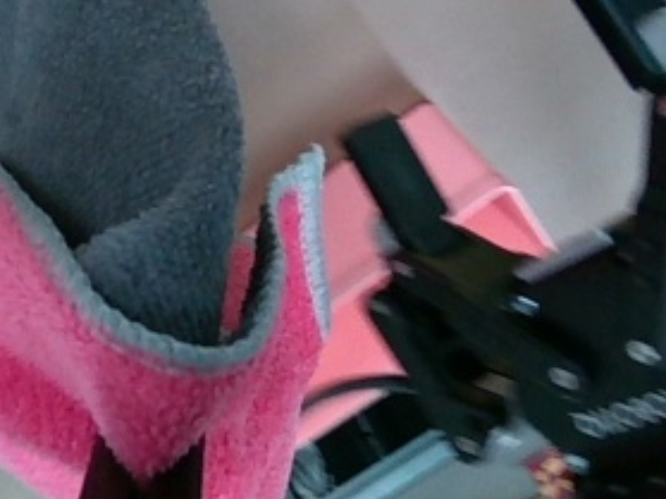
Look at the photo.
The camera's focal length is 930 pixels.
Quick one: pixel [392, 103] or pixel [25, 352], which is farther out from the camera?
That's pixel [392, 103].
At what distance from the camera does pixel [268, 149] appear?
Depth: 68.9cm.
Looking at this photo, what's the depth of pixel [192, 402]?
That's 13.3cm.
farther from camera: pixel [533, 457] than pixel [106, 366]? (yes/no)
yes
